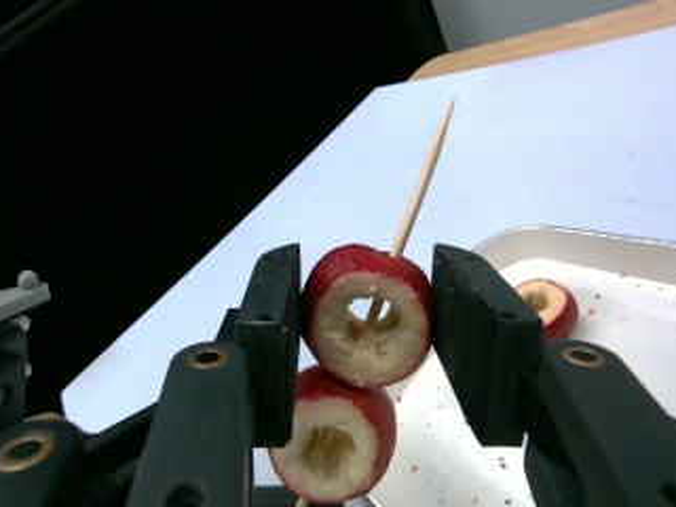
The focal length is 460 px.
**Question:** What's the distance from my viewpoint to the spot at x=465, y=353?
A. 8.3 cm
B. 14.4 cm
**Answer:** A.

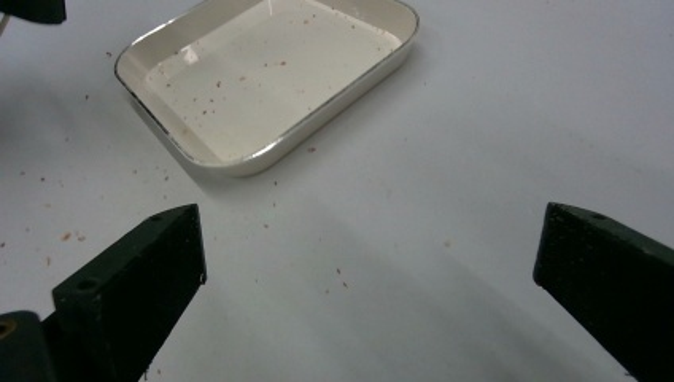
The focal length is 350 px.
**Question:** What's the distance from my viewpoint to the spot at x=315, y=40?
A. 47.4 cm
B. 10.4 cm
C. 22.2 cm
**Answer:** C.

